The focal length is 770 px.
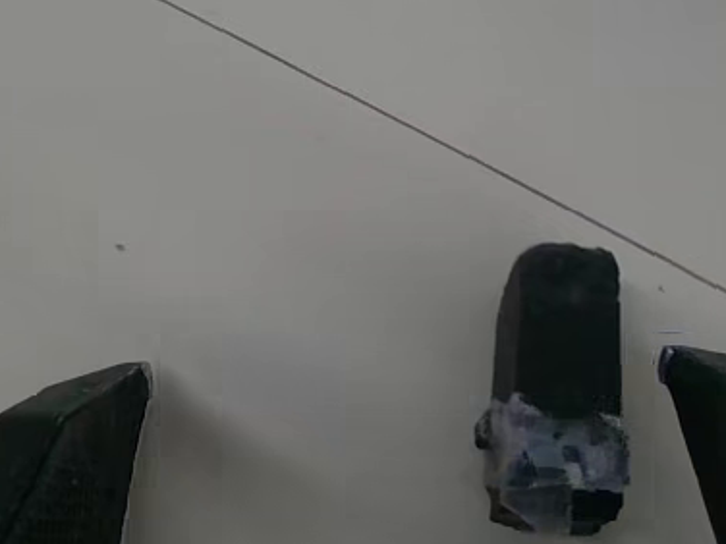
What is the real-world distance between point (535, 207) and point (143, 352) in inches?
2.57

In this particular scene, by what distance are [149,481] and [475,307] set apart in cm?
5.3

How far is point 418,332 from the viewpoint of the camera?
11.2cm

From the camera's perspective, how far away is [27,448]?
68mm

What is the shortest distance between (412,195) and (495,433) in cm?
4.5

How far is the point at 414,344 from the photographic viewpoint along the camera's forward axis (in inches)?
4.38

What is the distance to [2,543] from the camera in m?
0.059

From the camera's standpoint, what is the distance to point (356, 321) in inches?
4.41

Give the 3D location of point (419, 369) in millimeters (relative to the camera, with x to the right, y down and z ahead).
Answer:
(8, 14, 110)

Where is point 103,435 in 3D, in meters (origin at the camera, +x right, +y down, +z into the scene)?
(-0.029, 0.018, 0.082)

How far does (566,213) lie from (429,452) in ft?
0.151

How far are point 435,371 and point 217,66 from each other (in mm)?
66

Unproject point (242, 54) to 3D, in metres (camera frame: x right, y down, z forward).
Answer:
(-0.021, -0.038, 0.134)

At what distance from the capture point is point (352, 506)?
0.100 meters

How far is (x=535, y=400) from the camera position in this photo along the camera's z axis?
0.094 m

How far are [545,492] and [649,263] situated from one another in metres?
0.048

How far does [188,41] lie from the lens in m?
0.135

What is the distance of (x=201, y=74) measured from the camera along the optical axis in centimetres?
13.2
